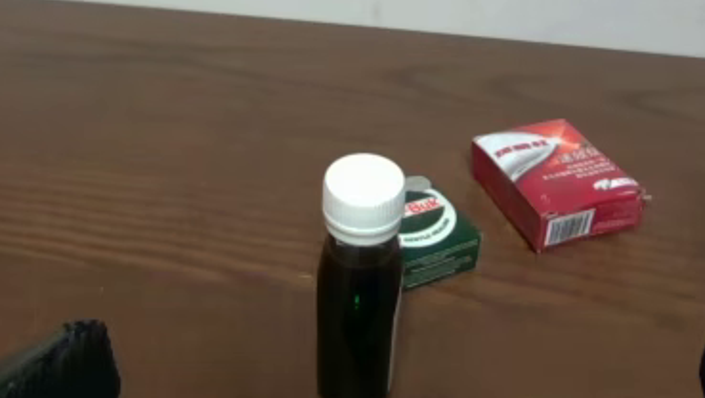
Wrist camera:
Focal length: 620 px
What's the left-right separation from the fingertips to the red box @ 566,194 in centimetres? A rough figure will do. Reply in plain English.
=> Probably 10cm right.
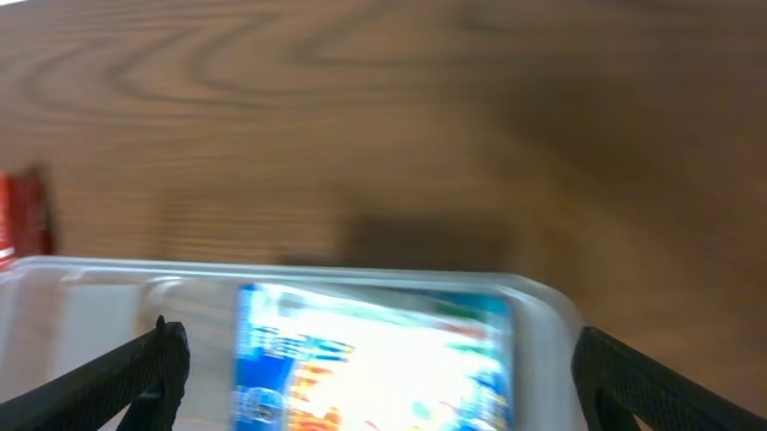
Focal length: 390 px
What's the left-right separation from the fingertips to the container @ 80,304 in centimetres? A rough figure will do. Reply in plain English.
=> Probably 27cm left.
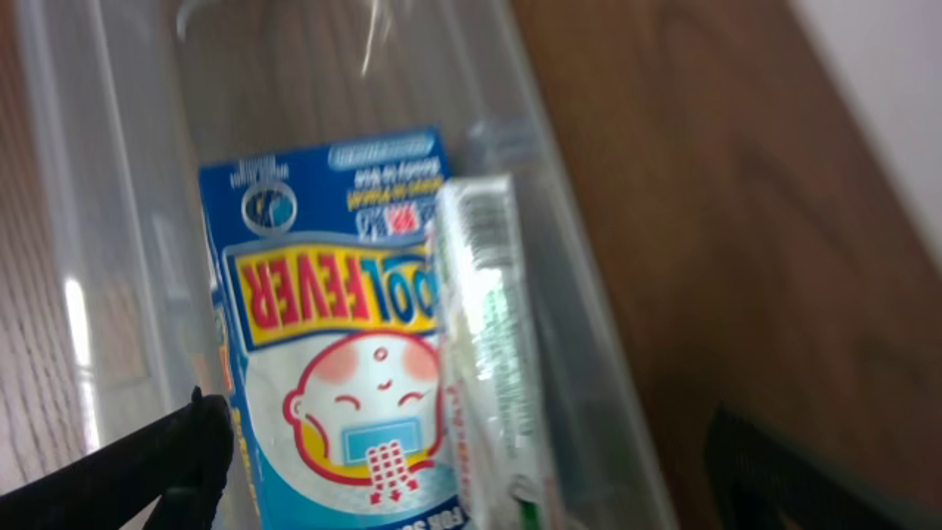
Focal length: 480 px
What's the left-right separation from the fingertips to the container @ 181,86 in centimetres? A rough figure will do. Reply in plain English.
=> Probably 13cm left.
